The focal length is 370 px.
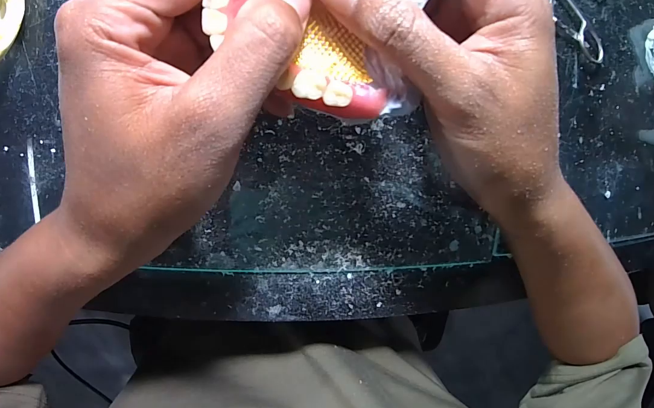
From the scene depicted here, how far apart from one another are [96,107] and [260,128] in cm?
10.5

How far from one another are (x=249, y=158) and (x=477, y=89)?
0.388 feet

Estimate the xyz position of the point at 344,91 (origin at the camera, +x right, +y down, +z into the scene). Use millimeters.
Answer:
(6, -35, 114)

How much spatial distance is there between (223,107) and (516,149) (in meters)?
0.094

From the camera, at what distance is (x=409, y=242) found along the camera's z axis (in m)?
0.212

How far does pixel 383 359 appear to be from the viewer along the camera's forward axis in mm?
285

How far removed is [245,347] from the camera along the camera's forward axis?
0.287m

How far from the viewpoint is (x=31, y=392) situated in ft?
0.536

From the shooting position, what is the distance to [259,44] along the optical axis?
88 millimetres

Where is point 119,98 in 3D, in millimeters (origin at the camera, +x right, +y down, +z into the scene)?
(-53, -27, 82)

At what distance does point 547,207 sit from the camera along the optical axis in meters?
0.135

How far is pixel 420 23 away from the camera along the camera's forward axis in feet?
0.326

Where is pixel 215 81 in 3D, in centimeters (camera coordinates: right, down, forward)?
(-2.7, -3.0, 8.5)

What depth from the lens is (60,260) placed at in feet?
0.348

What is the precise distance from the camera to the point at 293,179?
0.624ft
